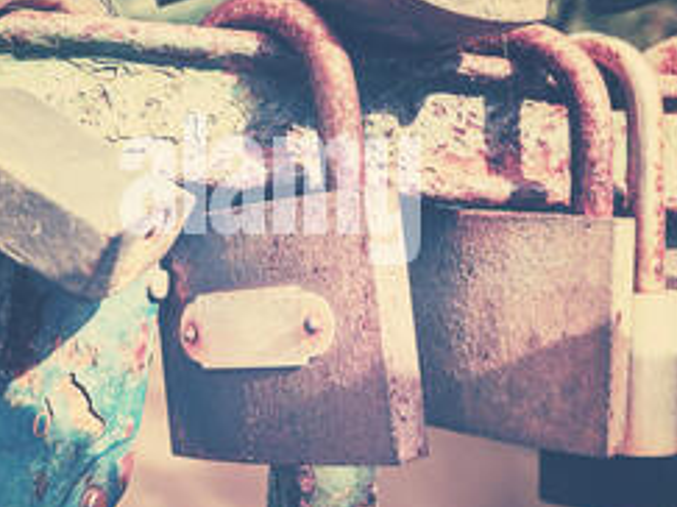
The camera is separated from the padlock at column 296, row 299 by 0.219 m.
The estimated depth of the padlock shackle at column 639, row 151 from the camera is 0.255 m.
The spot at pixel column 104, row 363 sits 0.226 m from the camera.
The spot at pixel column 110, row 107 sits 0.227 m from the camera.
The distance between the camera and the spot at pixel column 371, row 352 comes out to 0.213 m.
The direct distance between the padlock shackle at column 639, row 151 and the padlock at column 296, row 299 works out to 0.091 m.
